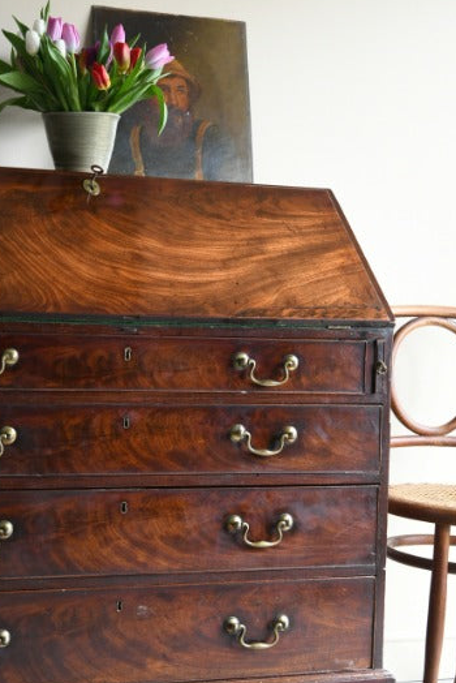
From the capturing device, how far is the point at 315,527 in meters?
2.92

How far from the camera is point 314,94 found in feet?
11.8

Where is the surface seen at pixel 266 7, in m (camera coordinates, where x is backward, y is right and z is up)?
(-3.54, 0.10, 0.83)

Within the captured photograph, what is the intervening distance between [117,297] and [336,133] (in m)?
1.12

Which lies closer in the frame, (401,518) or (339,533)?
(339,533)

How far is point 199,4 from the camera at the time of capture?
3.46 meters

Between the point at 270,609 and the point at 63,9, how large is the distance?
1469mm

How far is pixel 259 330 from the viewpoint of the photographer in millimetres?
2827

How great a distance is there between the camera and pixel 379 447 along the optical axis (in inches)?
117

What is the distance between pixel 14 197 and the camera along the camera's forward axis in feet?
9.20

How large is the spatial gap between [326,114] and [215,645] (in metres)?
1.44

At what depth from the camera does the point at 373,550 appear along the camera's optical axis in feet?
9.75

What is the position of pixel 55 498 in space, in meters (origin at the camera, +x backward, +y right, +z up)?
(-2.71, -0.33, -0.30)

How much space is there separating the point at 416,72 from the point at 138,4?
784 mm

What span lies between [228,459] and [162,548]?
219 millimetres

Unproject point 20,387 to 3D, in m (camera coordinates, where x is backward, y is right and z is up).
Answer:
(-2.66, -0.39, -0.09)

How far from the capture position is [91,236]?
281 cm

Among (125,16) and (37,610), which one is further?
(125,16)

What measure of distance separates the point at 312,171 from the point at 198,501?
1.11 metres

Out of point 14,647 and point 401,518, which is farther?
point 401,518

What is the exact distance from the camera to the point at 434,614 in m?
3.22
